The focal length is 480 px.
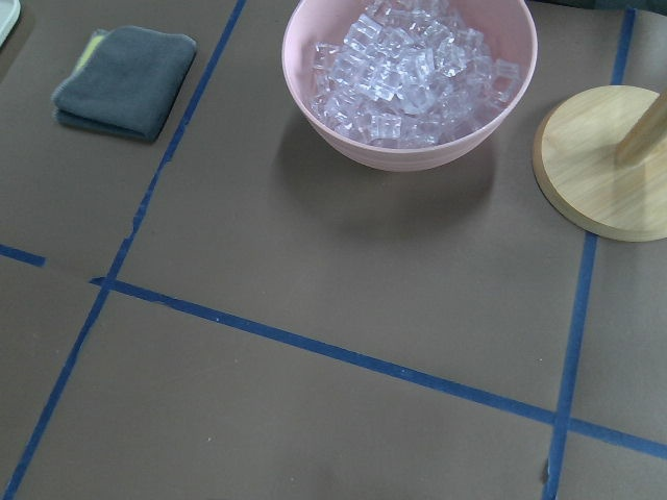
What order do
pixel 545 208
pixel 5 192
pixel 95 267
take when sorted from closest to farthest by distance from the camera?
pixel 545 208
pixel 95 267
pixel 5 192

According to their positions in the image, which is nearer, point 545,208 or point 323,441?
point 323,441

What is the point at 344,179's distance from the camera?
45.1 cm

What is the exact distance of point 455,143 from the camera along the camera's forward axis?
35.0cm

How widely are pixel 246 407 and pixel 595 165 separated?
36.0 cm

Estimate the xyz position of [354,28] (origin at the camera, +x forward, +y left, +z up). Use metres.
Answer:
(0.420, -0.017, 0.192)

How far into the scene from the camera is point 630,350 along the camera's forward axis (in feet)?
1.23

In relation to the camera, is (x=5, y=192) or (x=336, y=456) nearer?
(x=336, y=456)

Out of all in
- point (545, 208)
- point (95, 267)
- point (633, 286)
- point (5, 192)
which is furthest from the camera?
point (5, 192)

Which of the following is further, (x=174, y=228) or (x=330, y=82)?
(x=174, y=228)

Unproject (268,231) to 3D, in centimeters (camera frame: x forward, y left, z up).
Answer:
(44.1, 6.1, 1.5)

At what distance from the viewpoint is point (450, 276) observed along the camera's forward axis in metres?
0.41

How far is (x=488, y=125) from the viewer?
350mm

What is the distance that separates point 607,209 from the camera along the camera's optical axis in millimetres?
403

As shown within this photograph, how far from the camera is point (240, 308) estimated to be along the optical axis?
1.377ft

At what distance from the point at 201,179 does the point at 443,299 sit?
0.833 ft

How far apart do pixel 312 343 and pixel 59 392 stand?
0.724ft

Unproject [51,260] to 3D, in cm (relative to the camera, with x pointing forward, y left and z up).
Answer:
(45.5, 26.8, -1.2)

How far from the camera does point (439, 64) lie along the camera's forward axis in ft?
1.34

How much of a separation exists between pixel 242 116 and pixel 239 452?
1.032ft

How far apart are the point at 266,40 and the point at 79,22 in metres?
0.23

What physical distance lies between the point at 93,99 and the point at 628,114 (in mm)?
513

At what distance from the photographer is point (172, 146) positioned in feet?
1.59
